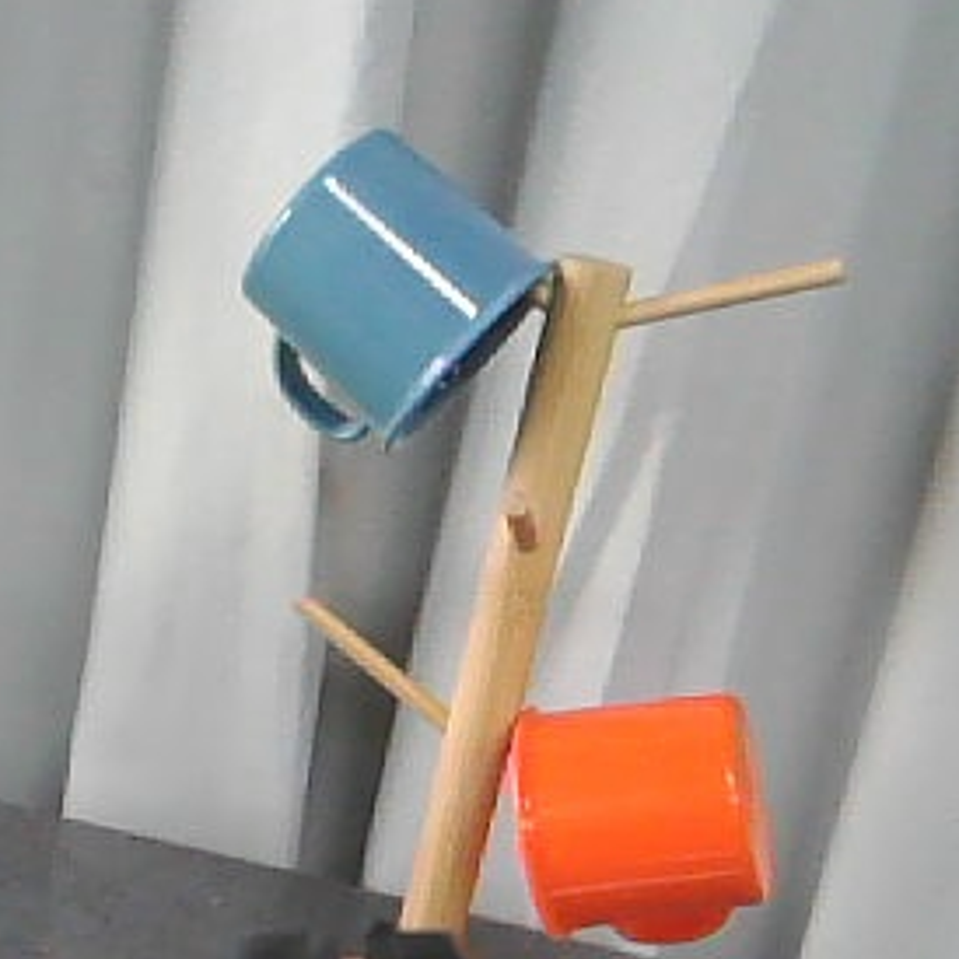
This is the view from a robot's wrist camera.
Width-wise, the cup at 393,281 comes in at 3 inches.
